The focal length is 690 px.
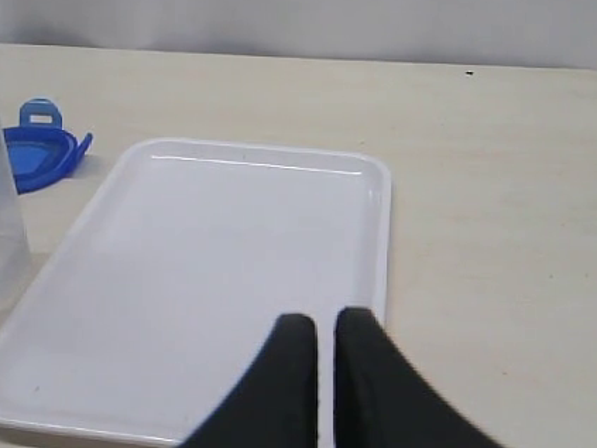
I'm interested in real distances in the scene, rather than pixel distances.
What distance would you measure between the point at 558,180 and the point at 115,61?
1.427ft

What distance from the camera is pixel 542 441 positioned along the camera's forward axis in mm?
331

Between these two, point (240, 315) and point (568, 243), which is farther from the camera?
point (568, 243)

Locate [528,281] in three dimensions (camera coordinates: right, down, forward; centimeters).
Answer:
(13.9, 3.5, 42.5)

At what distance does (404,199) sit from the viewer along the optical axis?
0.497 metres

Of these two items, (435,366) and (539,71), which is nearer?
(435,366)

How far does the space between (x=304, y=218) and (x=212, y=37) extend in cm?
31.5

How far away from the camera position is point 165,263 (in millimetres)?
429

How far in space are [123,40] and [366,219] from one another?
38.7 cm

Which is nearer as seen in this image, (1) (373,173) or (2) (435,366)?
(2) (435,366)

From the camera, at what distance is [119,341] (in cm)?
37.5

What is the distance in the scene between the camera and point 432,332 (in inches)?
15.23

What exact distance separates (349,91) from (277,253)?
26.1cm

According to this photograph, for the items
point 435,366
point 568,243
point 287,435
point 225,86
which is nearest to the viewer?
point 287,435

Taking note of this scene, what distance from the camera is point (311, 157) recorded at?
52.8 centimetres

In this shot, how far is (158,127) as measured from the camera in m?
0.580

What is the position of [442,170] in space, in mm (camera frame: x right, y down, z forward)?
(110, -41, 531)

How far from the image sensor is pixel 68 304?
39.7 cm

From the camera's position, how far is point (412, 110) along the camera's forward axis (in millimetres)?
615

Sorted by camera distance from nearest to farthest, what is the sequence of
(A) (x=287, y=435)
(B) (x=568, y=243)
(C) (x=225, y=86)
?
(A) (x=287, y=435), (B) (x=568, y=243), (C) (x=225, y=86)

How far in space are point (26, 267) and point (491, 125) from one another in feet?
1.277

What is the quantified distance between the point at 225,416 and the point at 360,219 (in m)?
0.392

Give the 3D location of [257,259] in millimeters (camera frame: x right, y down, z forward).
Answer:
(-25, 22, 433)
